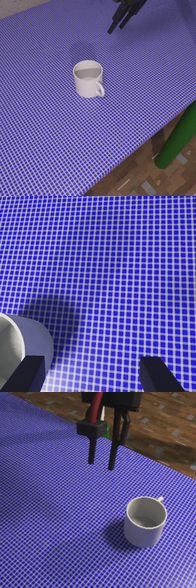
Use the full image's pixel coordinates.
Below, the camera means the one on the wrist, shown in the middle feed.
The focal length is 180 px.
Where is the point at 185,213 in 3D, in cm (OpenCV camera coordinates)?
(12.6, -11.6, 26.8)

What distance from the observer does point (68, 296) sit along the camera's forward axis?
0.843 ft

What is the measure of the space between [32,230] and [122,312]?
19.6 cm

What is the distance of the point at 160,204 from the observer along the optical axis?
276 millimetres

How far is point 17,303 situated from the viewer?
0.263m

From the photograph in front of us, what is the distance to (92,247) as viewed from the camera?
271 millimetres

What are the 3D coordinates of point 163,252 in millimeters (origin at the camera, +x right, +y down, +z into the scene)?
(92, -58, 258)

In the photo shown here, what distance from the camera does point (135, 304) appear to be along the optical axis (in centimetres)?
24.5

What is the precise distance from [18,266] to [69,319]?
0.120m

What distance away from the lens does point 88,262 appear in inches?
10.48

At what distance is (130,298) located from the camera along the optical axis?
0.811ft

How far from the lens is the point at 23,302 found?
262 mm

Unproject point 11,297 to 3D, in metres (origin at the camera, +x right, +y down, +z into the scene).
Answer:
(-0.130, 0.006, 0.266)

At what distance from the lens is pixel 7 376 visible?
236 millimetres

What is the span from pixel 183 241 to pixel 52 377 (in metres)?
0.256
